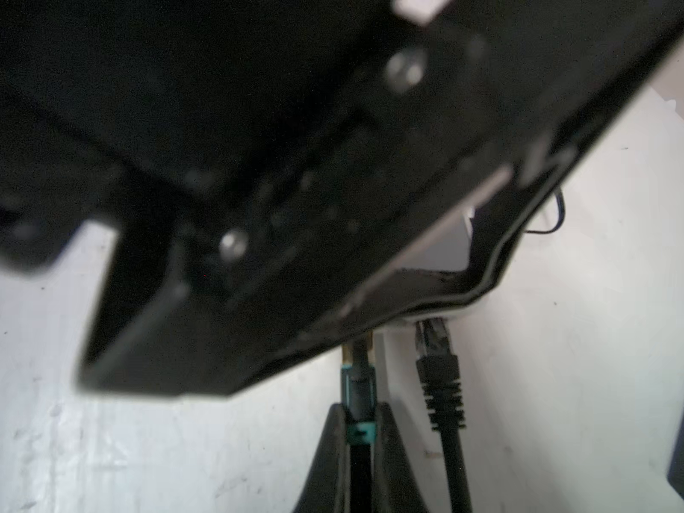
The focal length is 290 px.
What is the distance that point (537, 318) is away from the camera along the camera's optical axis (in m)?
0.142

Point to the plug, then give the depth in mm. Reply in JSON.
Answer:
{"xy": [357, 377], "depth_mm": 92}

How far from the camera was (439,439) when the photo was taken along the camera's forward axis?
4.29 inches

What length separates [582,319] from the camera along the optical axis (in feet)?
0.484

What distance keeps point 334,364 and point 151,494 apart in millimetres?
64

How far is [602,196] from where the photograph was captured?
20.1 cm

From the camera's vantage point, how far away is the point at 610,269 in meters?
0.169

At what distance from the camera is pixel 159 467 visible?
0.091 m

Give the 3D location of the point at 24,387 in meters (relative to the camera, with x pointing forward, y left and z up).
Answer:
(0.094, 0.096, -0.037)

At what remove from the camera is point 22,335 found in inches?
3.92

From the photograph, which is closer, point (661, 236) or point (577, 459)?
point (577, 459)

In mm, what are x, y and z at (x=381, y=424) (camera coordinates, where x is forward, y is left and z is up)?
(81, -11, -44)

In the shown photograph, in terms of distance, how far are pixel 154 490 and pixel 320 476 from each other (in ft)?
0.190

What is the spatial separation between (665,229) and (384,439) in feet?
0.892

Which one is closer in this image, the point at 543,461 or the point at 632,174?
the point at 543,461

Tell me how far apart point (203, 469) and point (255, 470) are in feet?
0.050

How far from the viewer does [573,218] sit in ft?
0.601

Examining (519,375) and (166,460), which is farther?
(519,375)
